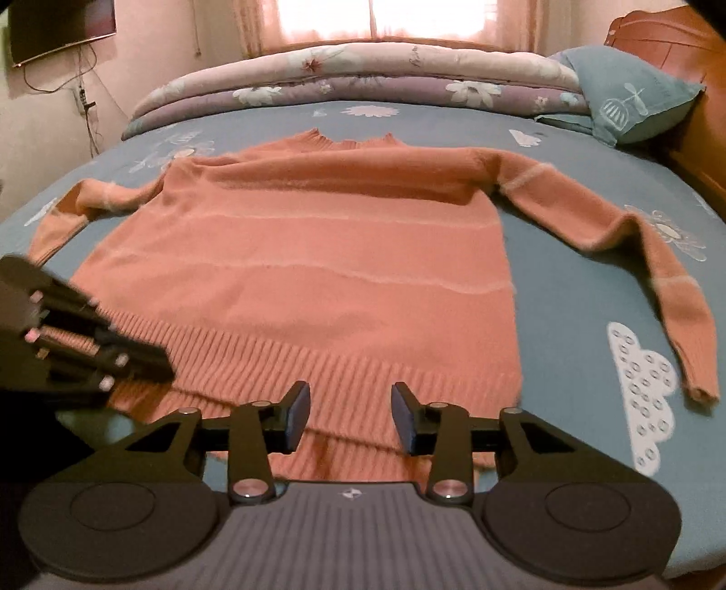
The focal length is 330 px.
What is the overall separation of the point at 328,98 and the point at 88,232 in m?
0.838

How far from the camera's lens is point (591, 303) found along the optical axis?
0.245 m

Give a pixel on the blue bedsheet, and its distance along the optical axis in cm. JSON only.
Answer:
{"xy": [568, 295], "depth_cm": 25.3}

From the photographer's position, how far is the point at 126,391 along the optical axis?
204 millimetres

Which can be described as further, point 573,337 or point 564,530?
point 573,337

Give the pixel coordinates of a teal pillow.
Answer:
[634,100]

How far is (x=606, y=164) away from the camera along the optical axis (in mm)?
518

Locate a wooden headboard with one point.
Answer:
[672, 41]

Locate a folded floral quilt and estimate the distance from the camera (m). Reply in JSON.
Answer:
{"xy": [363, 82], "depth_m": 0.879}

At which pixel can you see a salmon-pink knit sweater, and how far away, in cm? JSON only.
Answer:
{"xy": [316, 273], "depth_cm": 27.7}

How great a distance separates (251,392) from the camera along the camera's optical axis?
7.99 inches

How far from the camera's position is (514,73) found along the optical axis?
0.737 metres

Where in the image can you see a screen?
[58,27]

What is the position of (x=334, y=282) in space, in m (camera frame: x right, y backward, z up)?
(-0.012, -0.268, 0.023)

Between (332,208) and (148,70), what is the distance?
7.600ft

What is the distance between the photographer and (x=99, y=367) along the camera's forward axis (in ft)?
0.484

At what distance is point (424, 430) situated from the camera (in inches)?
3.58

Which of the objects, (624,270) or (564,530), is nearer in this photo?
(564,530)

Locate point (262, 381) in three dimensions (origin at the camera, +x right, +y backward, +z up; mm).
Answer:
(-55, -207, -44)

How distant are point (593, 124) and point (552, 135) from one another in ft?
0.815

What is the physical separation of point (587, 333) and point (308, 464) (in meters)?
0.227

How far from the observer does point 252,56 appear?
2.057 meters

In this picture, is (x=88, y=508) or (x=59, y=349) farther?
(x=59, y=349)
